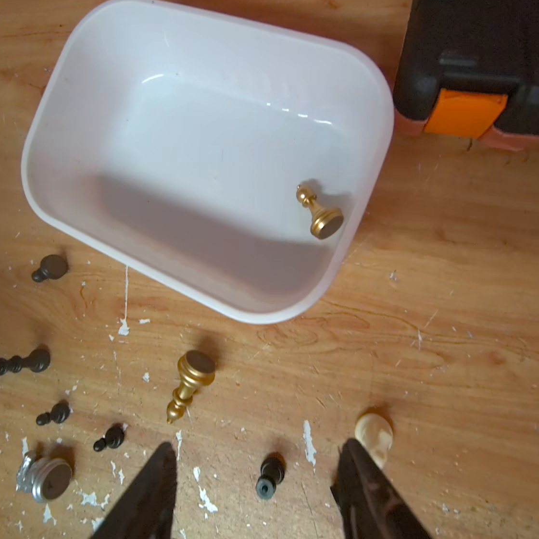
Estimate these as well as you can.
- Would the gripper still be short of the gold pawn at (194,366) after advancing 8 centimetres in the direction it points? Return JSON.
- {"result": true}
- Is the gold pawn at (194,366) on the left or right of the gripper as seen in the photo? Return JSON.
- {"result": "left"}
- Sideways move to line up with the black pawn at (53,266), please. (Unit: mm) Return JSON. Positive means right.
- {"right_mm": -187}
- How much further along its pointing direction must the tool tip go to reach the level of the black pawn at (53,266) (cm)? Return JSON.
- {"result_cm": 20.0}
